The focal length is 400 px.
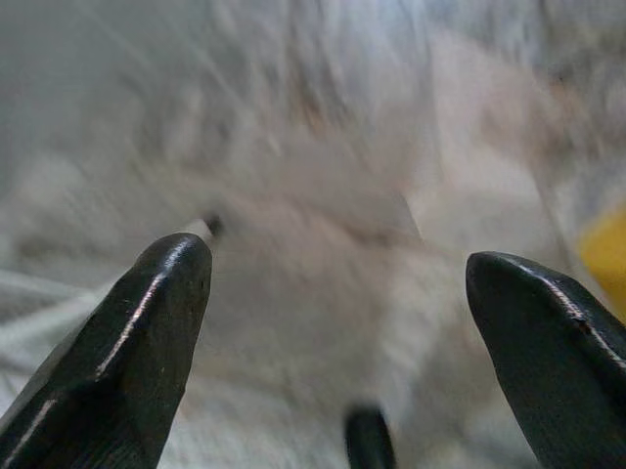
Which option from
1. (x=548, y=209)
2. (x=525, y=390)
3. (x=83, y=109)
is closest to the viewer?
(x=525, y=390)

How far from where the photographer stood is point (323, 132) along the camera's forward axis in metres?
0.778

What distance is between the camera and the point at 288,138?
2.557 ft

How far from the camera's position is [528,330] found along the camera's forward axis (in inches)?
2.96

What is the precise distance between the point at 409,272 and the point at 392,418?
0.237 meters

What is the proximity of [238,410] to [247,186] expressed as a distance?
394 mm

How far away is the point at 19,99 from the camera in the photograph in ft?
2.886

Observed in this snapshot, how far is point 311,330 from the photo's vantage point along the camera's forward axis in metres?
0.660

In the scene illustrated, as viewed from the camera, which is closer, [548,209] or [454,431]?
[454,431]

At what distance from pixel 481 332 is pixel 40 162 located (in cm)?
99.5

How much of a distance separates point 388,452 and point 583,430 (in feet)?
2.004

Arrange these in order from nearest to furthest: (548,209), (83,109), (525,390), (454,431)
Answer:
1. (525,390)
2. (454,431)
3. (548,209)
4. (83,109)

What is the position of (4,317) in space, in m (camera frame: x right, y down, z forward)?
(-0.580, 0.151, 0.730)

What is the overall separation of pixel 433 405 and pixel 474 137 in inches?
19.76

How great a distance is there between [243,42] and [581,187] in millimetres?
754

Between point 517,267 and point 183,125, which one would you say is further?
point 183,125

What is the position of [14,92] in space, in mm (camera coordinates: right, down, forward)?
(-682, -326, 884)

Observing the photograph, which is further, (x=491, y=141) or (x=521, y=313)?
(x=491, y=141)

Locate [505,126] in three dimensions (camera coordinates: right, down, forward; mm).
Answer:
(376, -218, 778)

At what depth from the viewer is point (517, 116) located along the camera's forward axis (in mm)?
784

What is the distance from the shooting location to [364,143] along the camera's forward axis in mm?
766

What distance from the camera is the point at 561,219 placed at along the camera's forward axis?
71.5 cm

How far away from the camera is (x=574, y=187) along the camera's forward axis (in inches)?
29.08
